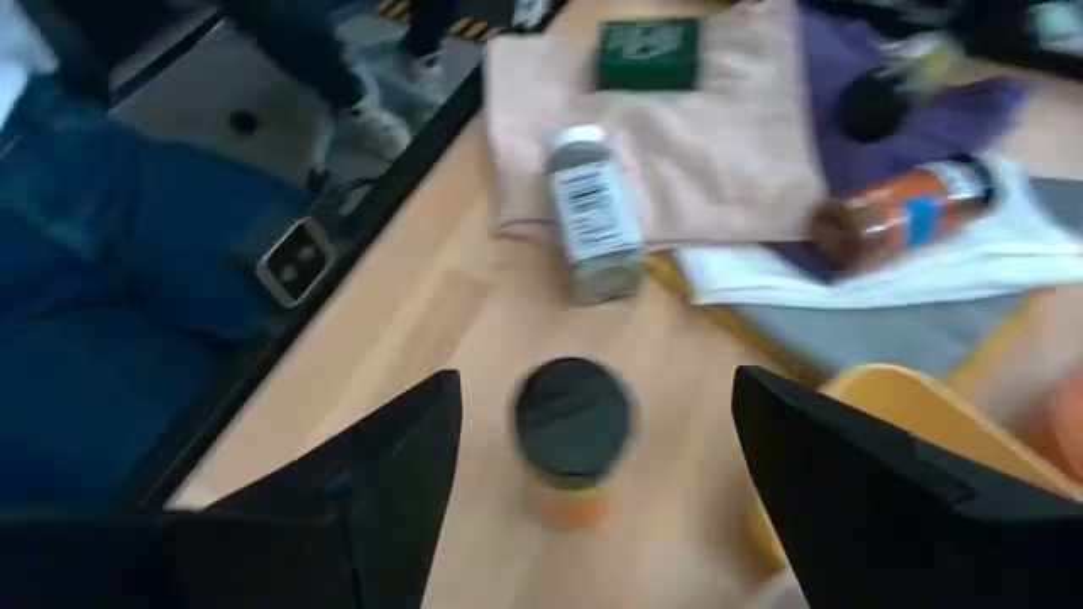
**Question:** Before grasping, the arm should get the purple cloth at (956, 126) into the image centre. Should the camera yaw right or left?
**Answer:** Right.

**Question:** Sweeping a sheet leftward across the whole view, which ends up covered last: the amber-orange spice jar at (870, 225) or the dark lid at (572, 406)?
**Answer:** The dark lid.

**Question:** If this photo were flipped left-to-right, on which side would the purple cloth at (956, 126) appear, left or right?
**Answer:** Left.

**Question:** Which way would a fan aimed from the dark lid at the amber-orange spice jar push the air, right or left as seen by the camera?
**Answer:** Right.

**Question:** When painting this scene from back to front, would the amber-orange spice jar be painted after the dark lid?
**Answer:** No.

